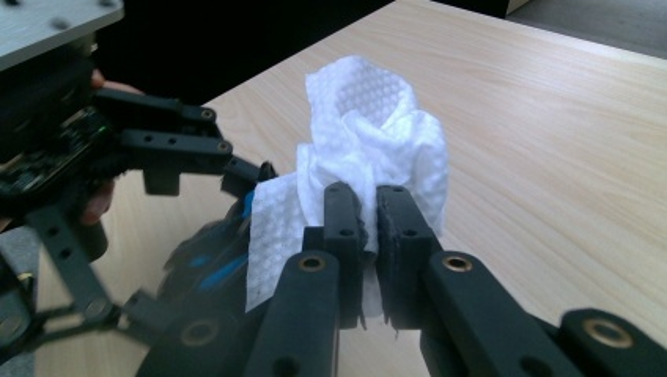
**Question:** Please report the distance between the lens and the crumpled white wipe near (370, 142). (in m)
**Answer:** 0.104 meters or so.

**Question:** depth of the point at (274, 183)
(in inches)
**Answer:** Approximately 5.3 inches.

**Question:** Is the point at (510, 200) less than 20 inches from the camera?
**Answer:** yes

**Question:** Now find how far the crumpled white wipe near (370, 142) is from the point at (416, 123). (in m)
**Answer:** I'd say 0.018 meters.

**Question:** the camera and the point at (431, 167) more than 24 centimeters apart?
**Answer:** no

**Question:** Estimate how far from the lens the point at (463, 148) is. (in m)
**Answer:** Approximately 0.309 meters.

